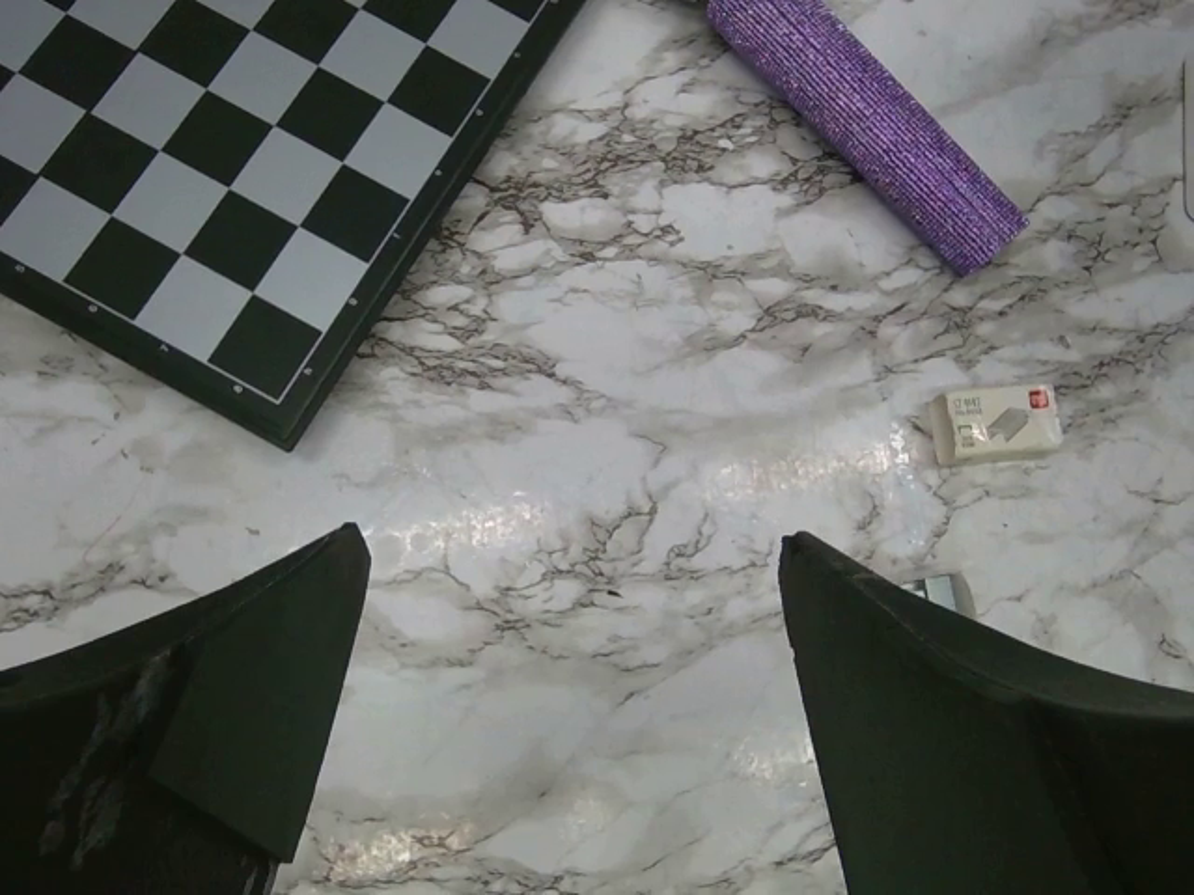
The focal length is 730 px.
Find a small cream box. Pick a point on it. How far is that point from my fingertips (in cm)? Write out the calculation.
Where the fingertips would meet: pixel (570, 548), depth ≈ 14.9 cm
Small cream box: pixel (980, 424), depth ≈ 33.0 cm
Forward = object depth − fingertip depth = 33.0 − 14.9 = 18.1 cm
Right of the fingertips ≈ 17.8 cm
Down from the fingertips ≈ -3.3 cm
Distance = √(forward² + right² + down²) = √(18.1² + 17.8² + (-3.3)²) = 25.6 cm
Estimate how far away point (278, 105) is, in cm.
32.8
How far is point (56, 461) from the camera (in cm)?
31.2
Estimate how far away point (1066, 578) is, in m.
0.337
